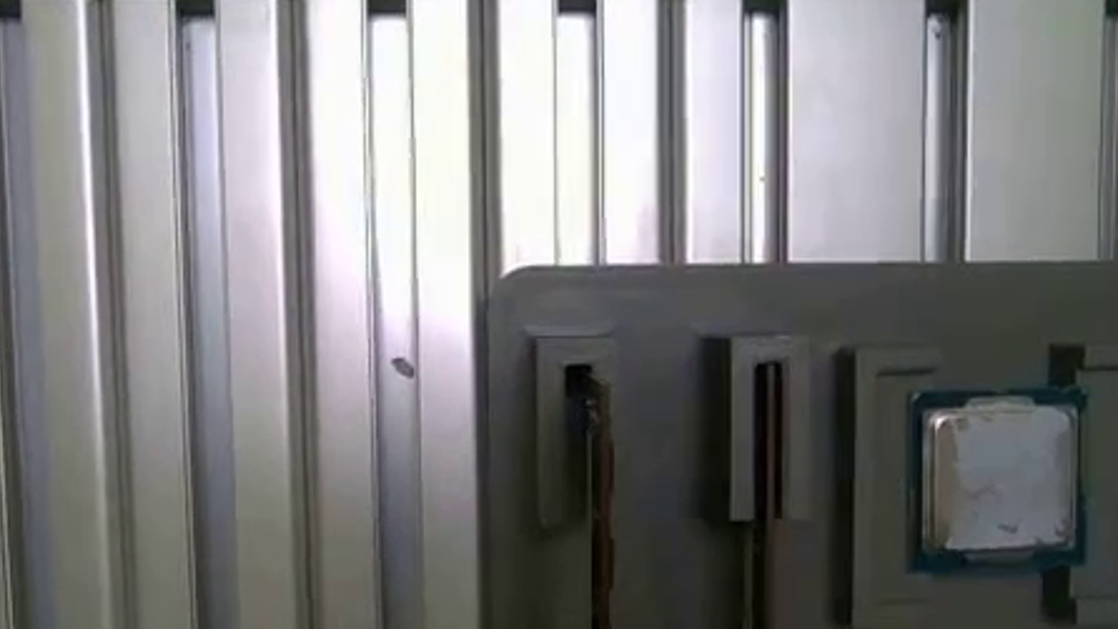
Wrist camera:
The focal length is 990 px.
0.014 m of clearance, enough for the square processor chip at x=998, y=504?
no
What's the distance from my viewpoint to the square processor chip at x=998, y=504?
0.198 m
